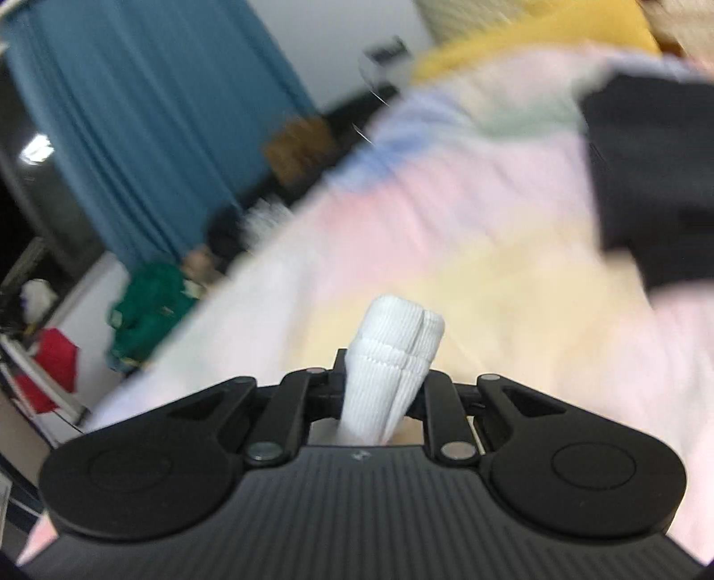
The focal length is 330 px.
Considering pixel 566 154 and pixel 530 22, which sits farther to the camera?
pixel 530 22

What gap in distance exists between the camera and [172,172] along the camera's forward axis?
1.254 m

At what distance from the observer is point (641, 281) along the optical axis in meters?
0.191

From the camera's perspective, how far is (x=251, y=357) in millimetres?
362

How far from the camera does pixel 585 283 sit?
223mm

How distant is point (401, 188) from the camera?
486 mm

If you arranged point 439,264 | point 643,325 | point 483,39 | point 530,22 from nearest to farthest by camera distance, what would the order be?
point 643,325, point 439,264, point 530,22, point 483,39

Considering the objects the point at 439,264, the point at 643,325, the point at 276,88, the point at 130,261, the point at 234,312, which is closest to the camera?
the point at 643,325

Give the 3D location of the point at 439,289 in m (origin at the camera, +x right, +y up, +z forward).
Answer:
(0.069, -0.005, 0.304)

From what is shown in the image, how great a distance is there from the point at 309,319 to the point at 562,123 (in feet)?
1.440

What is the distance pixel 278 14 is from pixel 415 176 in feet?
4.997

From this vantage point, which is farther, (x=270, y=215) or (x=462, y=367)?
(x=270, y=215)

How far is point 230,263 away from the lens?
1.020 metres

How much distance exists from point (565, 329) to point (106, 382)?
1821mm

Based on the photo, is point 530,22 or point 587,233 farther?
point 530,22

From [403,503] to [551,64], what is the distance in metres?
0.618

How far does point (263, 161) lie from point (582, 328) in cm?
158.1

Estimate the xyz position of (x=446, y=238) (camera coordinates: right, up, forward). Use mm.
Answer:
(88, 50, 353)

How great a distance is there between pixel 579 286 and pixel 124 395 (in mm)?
588

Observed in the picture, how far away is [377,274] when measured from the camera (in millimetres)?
365

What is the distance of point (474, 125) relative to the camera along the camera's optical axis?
52.7 cm

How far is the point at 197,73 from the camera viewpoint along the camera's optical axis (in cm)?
120.1

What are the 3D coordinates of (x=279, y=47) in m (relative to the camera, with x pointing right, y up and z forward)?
(-0.455, 1.260, 1.403)
